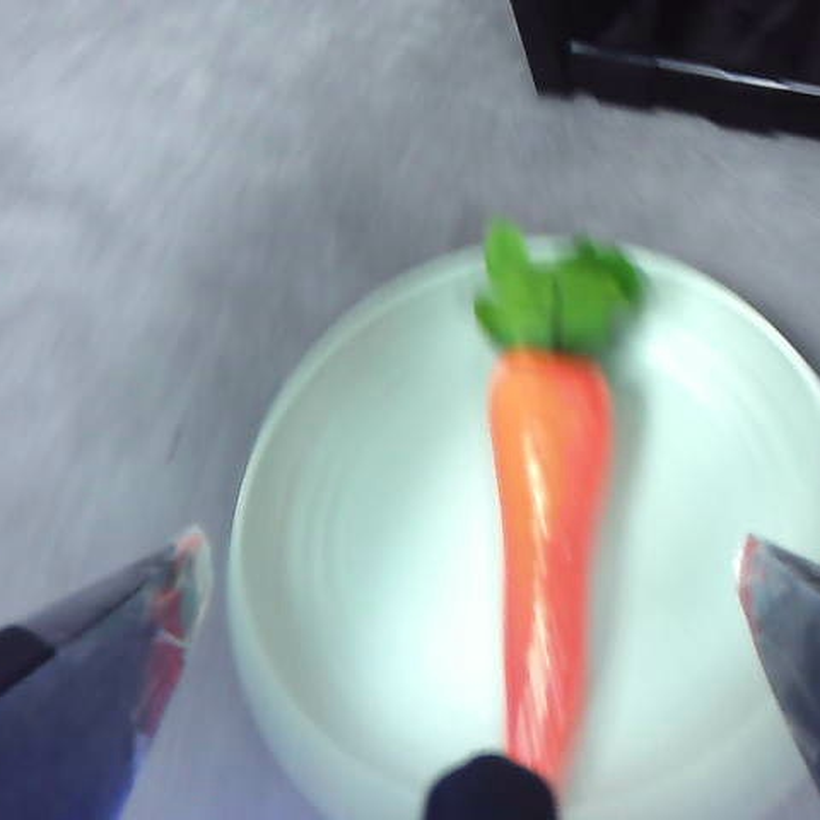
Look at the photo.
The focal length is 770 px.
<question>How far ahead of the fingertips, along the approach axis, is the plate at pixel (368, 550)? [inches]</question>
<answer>Approx. 4.8 inches</answer>
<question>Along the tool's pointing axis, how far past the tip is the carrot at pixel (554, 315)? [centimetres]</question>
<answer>Approx. 12.0 centimetres</answer>
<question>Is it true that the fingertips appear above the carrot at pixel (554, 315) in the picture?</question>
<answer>No</answer>
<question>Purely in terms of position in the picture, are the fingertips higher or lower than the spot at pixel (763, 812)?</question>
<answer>Higher</answer>
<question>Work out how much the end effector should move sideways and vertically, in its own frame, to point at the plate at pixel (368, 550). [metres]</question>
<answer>0.039 metres to the left and 0.075 metres down</answer>
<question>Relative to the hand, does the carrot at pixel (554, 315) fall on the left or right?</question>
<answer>Right</answer>
